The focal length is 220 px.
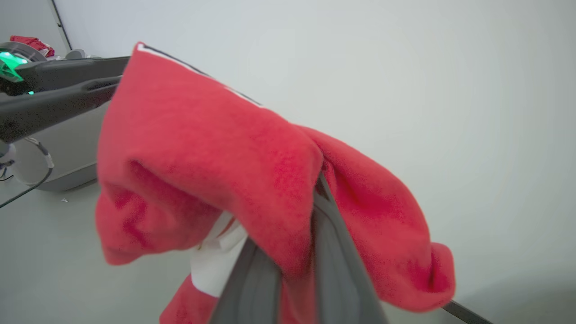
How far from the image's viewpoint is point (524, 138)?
317 mm

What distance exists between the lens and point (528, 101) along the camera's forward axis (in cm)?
30.2

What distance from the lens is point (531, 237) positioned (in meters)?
0.351

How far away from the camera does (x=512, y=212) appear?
36.1 centimetres

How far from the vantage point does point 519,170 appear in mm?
333

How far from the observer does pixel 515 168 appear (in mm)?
336

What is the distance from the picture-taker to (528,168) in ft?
1.060

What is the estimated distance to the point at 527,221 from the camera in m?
0.347

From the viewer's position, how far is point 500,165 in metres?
0.351
